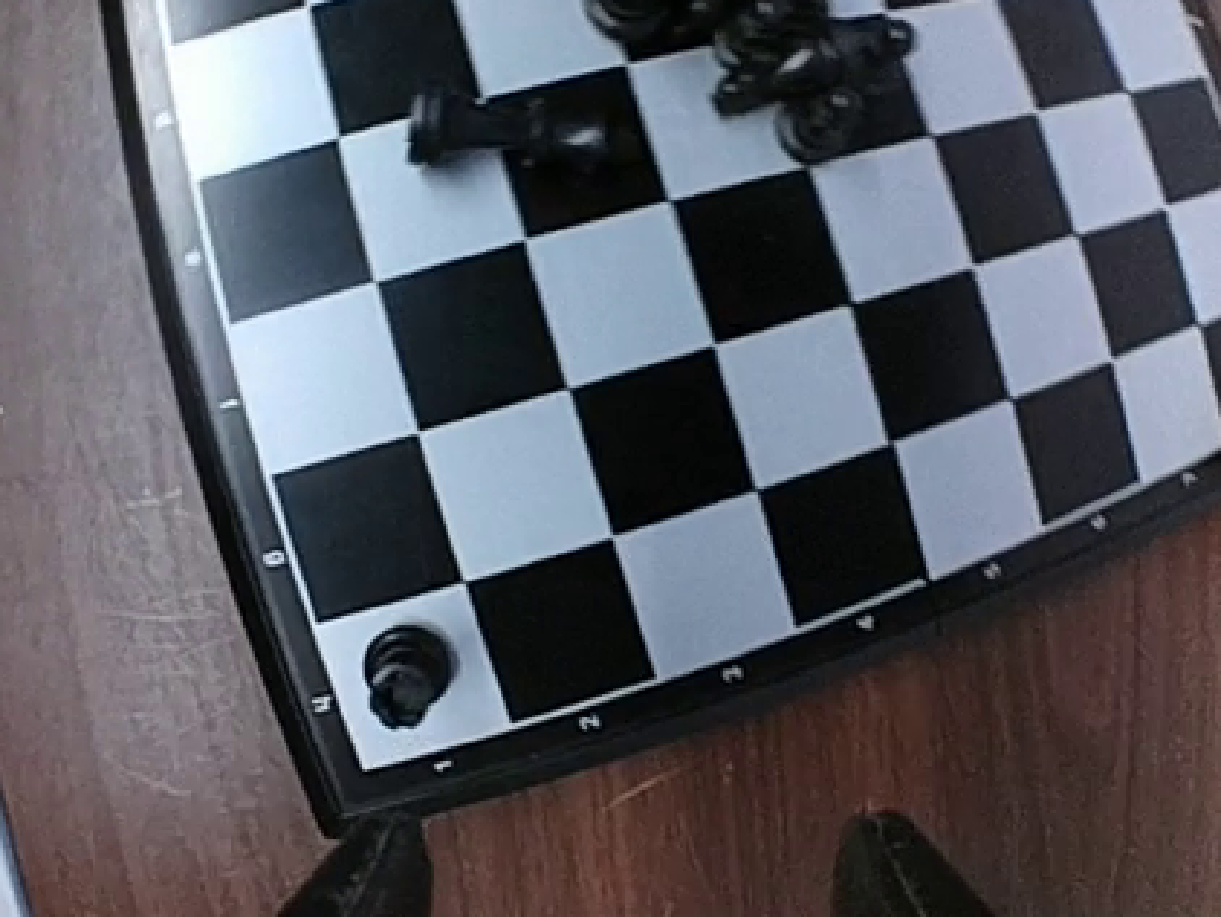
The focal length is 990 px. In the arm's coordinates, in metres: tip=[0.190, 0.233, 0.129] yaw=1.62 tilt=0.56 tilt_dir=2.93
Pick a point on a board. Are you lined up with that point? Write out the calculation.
Board: pixel (681, 429)
Going straight down, the gripper lands at: (552, 675)
Gap right in the image ~ 0.027 m
Gap up in the image ~ 0.050 m
Image right, in the arm's axes = (cos(yaw), sin(yaw)) = (cos(1.62), sin(1.62)) = (-0.049, 0.999)
Image up, in the arm's axes = (-sin(yaw), cos(yaw)) = (-0.999, -0.049)
Move = gap right * image right + gap up * image up = 0.027 * (-0.049, 0.999) + 0.050 * (-0.999, -0.049) = (-0.051, 0.025) m
New position = tip + move = (0.190, 0.233) + (-0.051, 0.025) = (0.139, 0.258) m
Length of the move = sqrt((-0.051)**2 + 0.025**2) = 0.057 m
Lined up (within 0.02 m)? 0.057 >= 0.02, so no
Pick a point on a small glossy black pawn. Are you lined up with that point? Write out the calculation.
Small glossy black pawn: pixel (406, 660)
Going straight down, the gripper lands at: (552, 675)
Gap right in the image ~ -0.029 m
Gap up in the image ~ 0.005 m
Image right, in the arm's axes = (cos(yaw), sin(yaw)) = (cos(1.62), sin(1.62)) = (-0.049, 0.999)
Image up, in the arm's axes = (-sin(yaw), cos(yaw)) = (-0.999, -0.049)
Move = gap right * image right + gap up * image up = -0.029 * (-0.049, 0.999) + 0.005 * (-0.999, -0.049) = (-0.004, -0.029) m
New position = tip + move = (0.190, 0.233) + (-0.004, -0.029) = (0.186, 0.204) m
Length of the move = sqrt((-0.004)**2 + (-0.029)**2) = 0.029 m
Lined up (within 0.02 m)? 0.029 >= 0.02, so no
